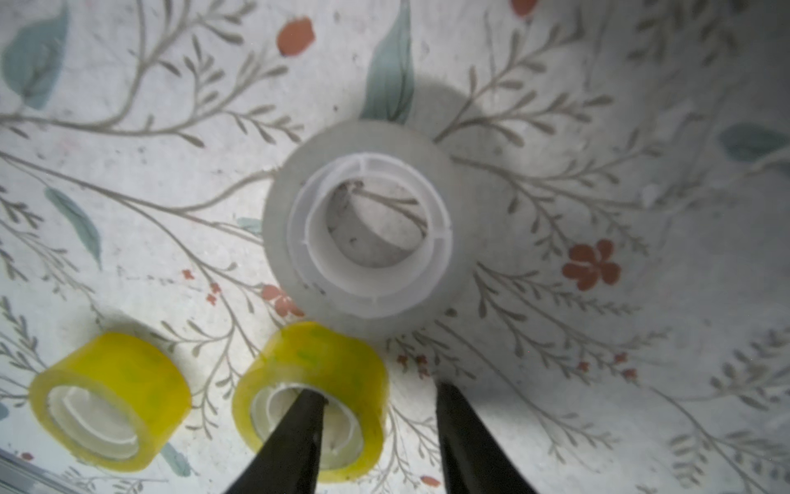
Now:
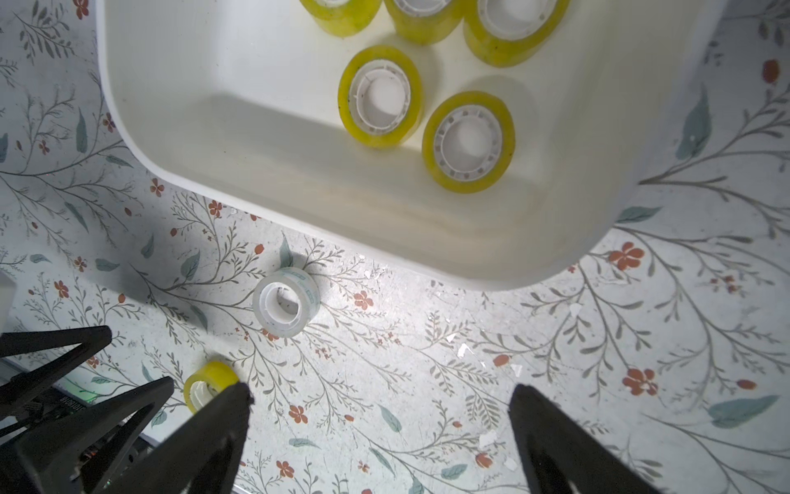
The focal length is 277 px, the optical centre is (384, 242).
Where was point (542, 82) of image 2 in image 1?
out of view
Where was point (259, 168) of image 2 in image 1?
out of view
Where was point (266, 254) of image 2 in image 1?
[315, 47]
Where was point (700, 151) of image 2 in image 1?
out of view
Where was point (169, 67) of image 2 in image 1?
out of view
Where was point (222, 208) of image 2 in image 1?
out of view
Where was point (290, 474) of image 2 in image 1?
out of view
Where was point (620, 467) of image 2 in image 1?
on the gripper
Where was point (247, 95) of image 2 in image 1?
out of view
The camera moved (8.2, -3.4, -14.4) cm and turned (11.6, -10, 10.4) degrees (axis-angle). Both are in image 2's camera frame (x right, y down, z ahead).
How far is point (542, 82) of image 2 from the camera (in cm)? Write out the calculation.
Same point in image 1: out of view, so can't triangulate
Depth by eye: about 15.0 cm
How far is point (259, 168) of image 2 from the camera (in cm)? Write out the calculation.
Same point in image 1: out of view, so can't triangulate
Depth by eye: about 19.8 cm
